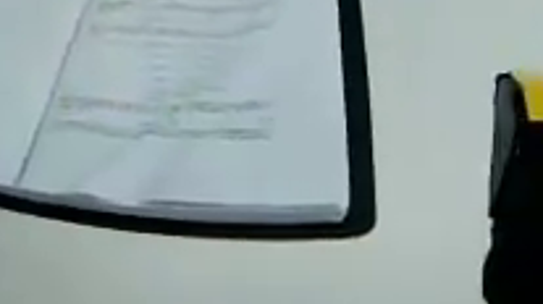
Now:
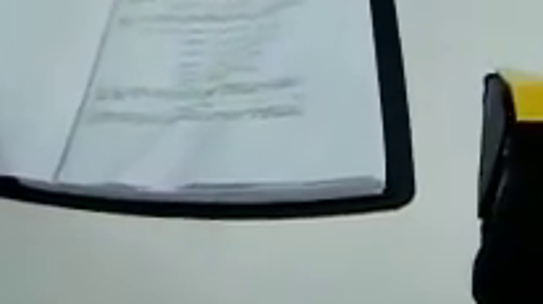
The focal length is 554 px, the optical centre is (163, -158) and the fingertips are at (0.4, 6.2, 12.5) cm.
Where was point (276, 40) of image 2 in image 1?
[245, 62]
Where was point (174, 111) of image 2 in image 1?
[140, 125]
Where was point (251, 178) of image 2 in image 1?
[216, 198]
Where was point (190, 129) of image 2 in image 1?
[156, 144]
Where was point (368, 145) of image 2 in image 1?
[331, 173]
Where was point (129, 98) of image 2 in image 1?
[95, 108]
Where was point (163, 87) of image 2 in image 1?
[130, 100]
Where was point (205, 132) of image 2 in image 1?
[171, 148]
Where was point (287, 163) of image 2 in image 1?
[252, 185]
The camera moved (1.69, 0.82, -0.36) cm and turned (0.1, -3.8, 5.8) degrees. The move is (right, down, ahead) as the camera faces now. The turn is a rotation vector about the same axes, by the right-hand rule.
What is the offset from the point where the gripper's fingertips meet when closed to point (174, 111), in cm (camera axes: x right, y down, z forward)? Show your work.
Same point in image 1: (140, 125)
Lens distortion: noticeable, but triangulation still works here
With the camera's turn undone = (140, 125) rotated by (-0.1, 3.8, -5.8) degrees = (206, 126)
Disparity in x = 206 − 174 = 32 px
Pixels from centre = 206 − 163 = 43 px
Depth = (focal length × move right − pixels from centre × move ahead) / disparity = (554 × 1.69 − 43 × (-0.36)) / 32 = (936.26 − (-15.48)) / 32 = 951.74 / 32 = 29.7 cm
Right of the camera ≈ 0.6 cm
Down from the camera ≈ 15.7 cm
Offset = (right, down, depth) − fingertips = (0.6, 15.7, 29.7) − (0.4, 6.2, 12.5) = (0.2, 9.5, 17.2) cm
Would the fingertips close on that exact spot? no
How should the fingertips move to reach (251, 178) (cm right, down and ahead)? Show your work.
Same point in image 1: (216, 198)
Lens distortion: noticeable, but triangulation still works here
With the camera's turn undone = (216, 198) rotated by (-0.1, 3.8, -5.8) degrees = (290, 194)
Disparity in x = 290 − 251 = 39 px
Pixels from centre = 290 − 163 = 127 px
Depth = (focal length × move right − pixels from centre × move ahead) / disparity = (554 × 1.69 − 127 × (-0.36)) / 39 = (936.26 − (-45.72)) / 39 = 981.98 / 39 = 25.2 cm
Right of the camera ≈ 4.6 cm
Down from the camera ≈ 17.8 cm
Offset = (right, down, depth) − fingertips = (4.6, 17.8, 25.2) − (0.4, 6.2, 12.5) = (4.2, 11.6, 12.7) cm
Would the fingertips close on that exact spot? no
